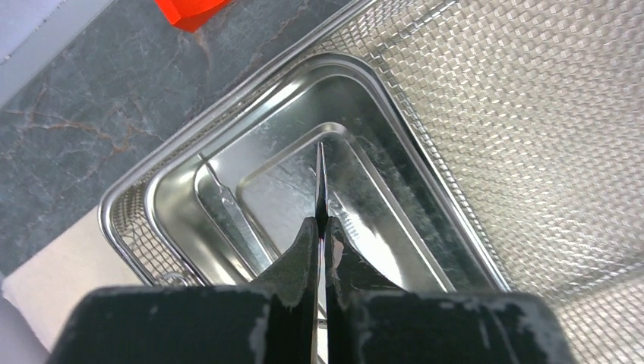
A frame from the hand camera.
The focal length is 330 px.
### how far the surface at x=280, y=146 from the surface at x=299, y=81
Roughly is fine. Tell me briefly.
roughly 5 cm

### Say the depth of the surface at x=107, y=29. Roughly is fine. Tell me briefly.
Somewhere near 22 cm.

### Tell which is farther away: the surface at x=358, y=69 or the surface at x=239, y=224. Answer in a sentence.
The surface at x=239, y=224 is farther.

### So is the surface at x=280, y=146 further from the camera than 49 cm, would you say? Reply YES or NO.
NO.

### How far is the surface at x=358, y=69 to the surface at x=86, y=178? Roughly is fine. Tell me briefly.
23 cm or so.

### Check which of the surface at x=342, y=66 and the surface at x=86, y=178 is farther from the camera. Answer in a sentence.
The surface at x=86, y=178 is the farther one.

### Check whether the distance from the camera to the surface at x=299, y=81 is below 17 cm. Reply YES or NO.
NO.

